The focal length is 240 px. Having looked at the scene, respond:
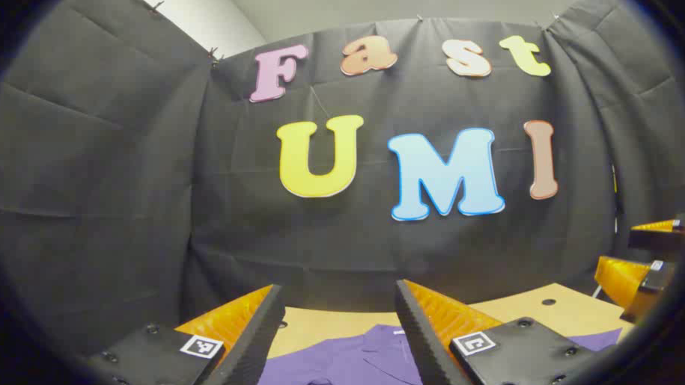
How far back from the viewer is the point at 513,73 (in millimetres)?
720

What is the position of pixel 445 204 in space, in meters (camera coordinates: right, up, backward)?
(0.355, -0.051, -0.776)

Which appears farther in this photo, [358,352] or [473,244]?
[473,244]

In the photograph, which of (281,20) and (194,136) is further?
(281,20)

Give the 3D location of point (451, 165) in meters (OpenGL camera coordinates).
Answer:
(0.390, 0.104, -0.787)

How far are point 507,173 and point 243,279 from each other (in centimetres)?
120.1

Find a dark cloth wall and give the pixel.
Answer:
(107, 201)

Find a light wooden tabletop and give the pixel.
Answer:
[555,310]

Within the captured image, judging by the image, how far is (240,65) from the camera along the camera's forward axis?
1.195 m

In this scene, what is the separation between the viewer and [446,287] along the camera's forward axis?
0.745 meters

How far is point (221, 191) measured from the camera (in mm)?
1078

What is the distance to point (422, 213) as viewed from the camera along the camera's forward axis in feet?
2.634

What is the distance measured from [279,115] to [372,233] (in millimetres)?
739

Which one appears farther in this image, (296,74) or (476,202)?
(296,74)

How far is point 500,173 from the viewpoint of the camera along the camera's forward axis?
724 millimetres

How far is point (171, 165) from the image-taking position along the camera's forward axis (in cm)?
101.2

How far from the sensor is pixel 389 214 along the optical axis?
0.847m

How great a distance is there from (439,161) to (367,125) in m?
0.332

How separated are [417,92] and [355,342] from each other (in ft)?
3.489
